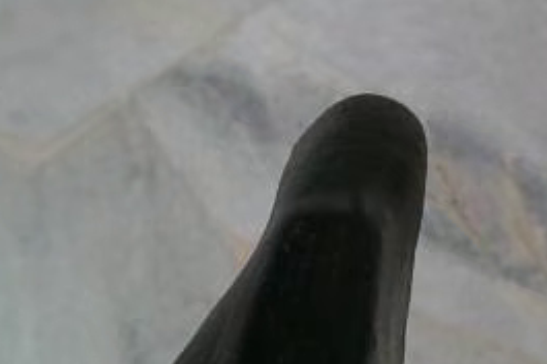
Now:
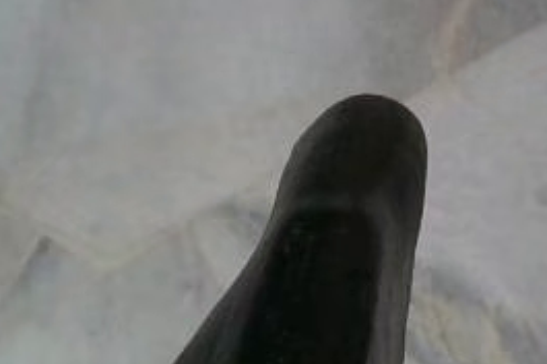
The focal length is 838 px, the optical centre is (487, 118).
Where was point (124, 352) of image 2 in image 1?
[66, 258]
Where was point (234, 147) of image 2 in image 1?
[178, 3]
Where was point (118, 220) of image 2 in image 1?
[45, 102]
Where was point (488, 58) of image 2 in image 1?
out of view
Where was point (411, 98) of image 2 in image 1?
out of view
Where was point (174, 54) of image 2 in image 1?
out of view
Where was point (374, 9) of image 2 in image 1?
out of view
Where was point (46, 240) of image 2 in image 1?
out of view
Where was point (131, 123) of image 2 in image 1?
out of view
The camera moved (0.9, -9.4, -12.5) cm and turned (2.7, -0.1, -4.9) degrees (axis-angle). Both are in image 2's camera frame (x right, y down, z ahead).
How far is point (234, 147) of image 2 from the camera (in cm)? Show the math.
Match in image 1: (178, 3)
Lens distortion: small
With the camera's turn undone = (178, 3) rotated by (-2.7, 0.1, 4.9) degrees = (191, 17)
Parallax in y = 17 - 147 = -130 px
Pixels from centre = 17 - 118 = -101 px
Depth = (focal length * move down - pixels from centre * move ahead) / parallax = (838 * (-9.4) - (-101) * (-12.5)) / (-130) = (-7877.2 - 1262.5) / (-130) = -9139.7 / (-130) = 70.3 cm
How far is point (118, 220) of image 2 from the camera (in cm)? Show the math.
Match in image 1: (45, 102)
Lens distortion: small
With the camera's turn undone = (45, 102) rotated by (-2.7, 0.1, 4.9) degrees = (49, 104)
Parallax in y = 104 - 220 = -116 px
Pixels from centre = 104 - 118 = -14 px
Depth = (focal length * move down - pixels from centre * move ahead) / parallax = (838 * (-9.4) - (-14) * (-12.5)) / (-116) = (-7877.2 - 175) / (-116) = -8052.2 / (-116) = 69.4 cm
